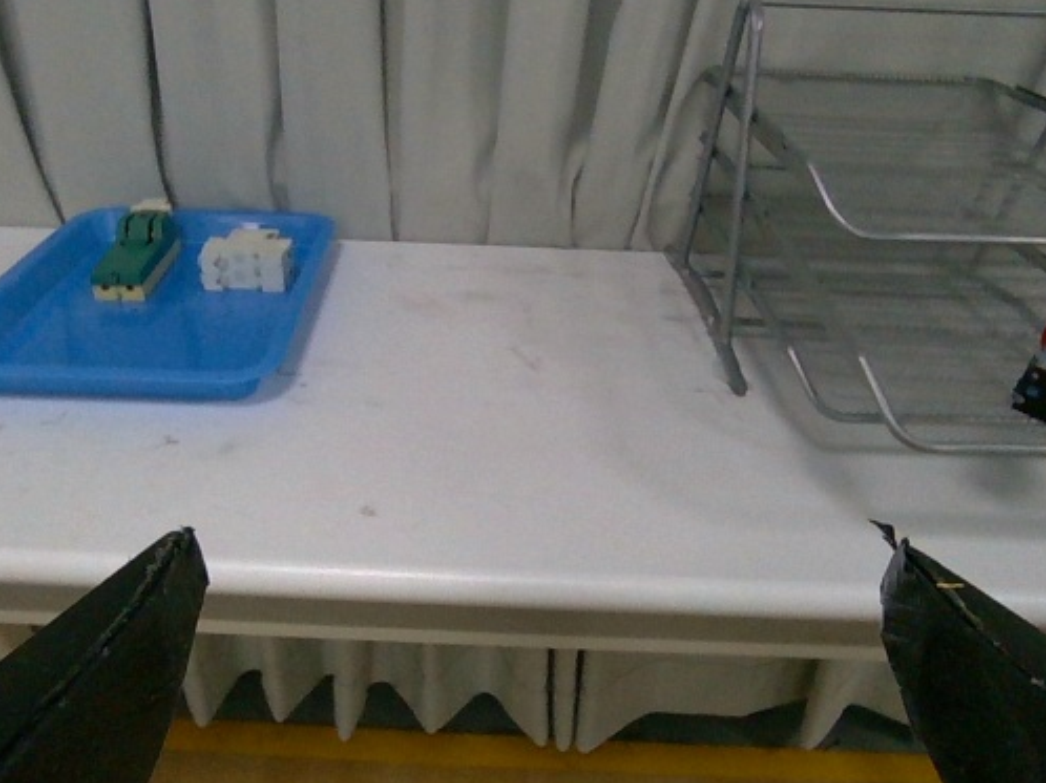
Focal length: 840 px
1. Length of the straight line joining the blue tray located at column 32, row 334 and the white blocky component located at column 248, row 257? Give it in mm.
185
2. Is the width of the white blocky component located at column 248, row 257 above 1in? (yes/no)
Yes.
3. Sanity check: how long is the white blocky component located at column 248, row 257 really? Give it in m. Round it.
0.08
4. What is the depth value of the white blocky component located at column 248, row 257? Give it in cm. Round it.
73
